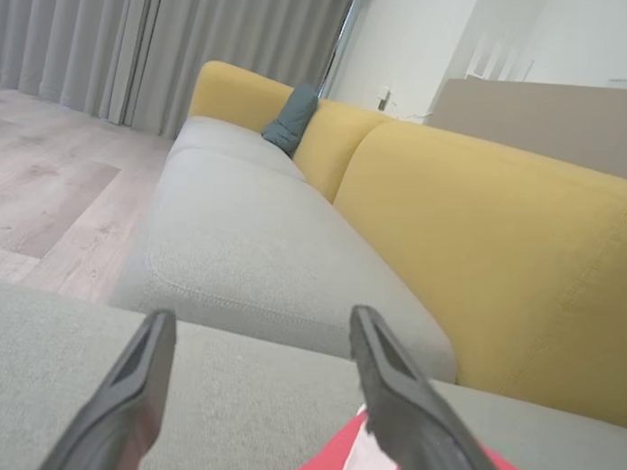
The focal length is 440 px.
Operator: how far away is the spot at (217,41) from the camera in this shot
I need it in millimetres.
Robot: roughly 3509 mm
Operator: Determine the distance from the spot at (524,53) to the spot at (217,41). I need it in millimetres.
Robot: roughly 2355 mm
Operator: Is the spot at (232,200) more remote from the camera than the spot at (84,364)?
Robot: yes
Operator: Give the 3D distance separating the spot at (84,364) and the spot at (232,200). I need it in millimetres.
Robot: roughly 699 mm
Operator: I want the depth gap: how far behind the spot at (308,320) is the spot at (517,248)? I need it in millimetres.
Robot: roughly 138 mm
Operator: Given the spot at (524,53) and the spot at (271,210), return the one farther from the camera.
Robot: the spot at (524,53)
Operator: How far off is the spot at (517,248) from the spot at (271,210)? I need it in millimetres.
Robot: roughly 508 mm
